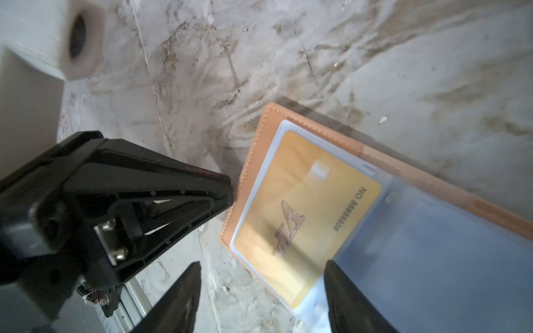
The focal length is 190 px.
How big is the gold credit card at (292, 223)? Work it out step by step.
Real size ≈ 8.4 cm
Endpoints: (260, 275), (335, 157)
Size in the image = sqrt((335 - 260)^2 + (275 - 157)^2) = 140 px
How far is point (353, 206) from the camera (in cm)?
9.0
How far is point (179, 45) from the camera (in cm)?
16.4
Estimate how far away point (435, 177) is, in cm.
8.1
